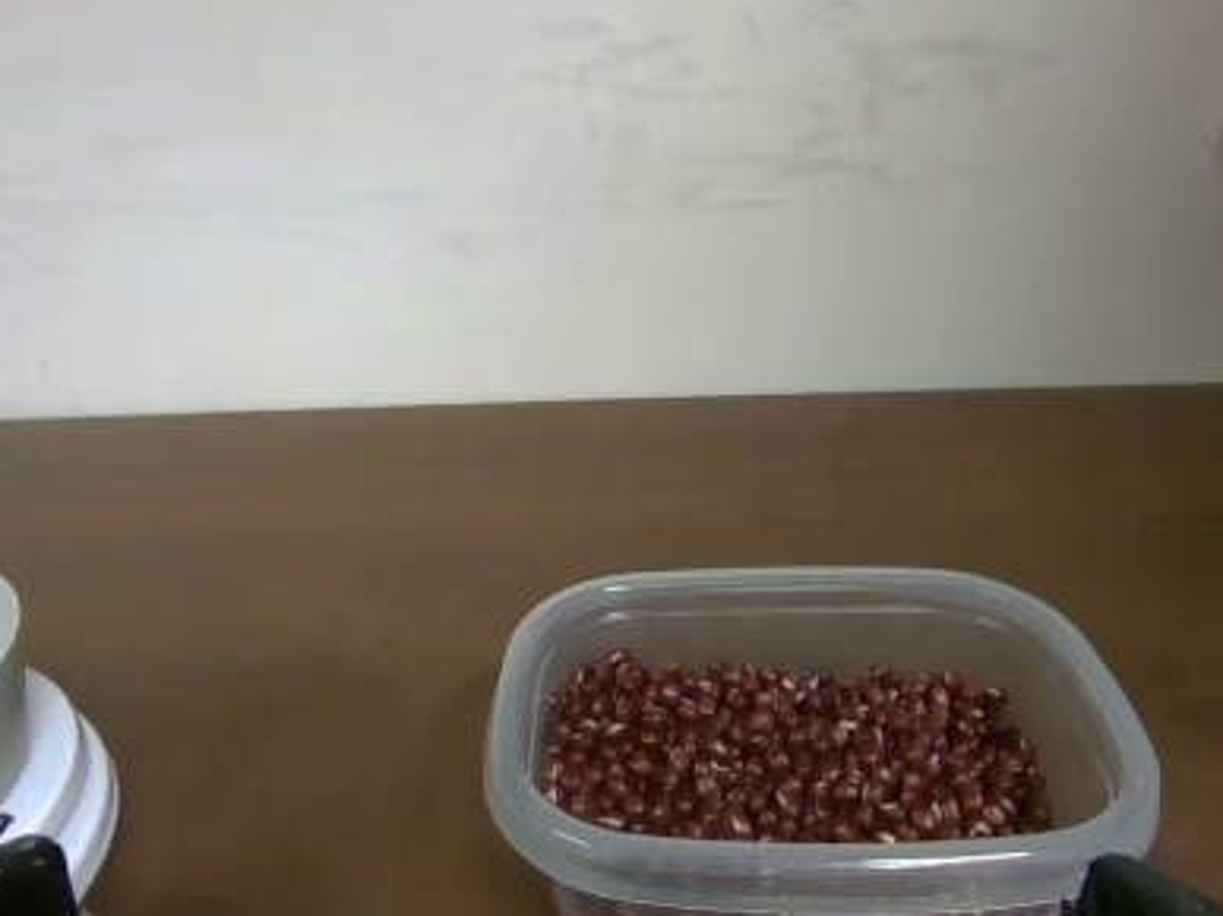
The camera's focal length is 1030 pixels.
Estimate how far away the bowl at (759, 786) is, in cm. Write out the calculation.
True span ≈ 15.5 cm
Edges: (485, 786), (1158, 786)
Span in the image = 1158 − 485 = 673 px
Depth = focal length × true span ÷ span in the image = 1030 × 15.5 ÷ 673 = 23.7 cm
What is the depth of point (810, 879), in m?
0.217
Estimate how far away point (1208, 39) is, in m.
0.516
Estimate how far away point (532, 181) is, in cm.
56.5
